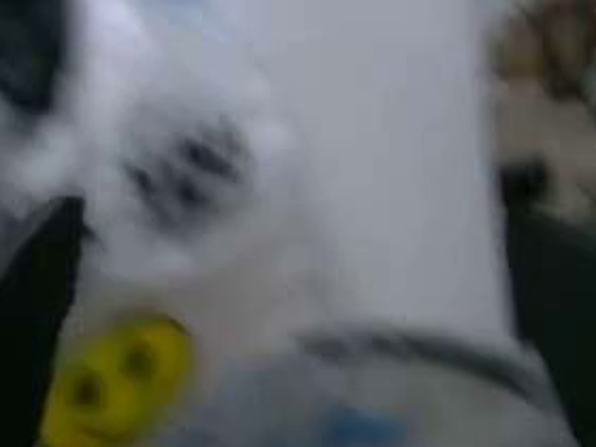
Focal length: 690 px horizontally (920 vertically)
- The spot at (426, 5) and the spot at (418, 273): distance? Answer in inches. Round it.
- Best guess: 9 inches.
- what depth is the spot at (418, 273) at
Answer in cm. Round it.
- It's about 85 centimetres away.
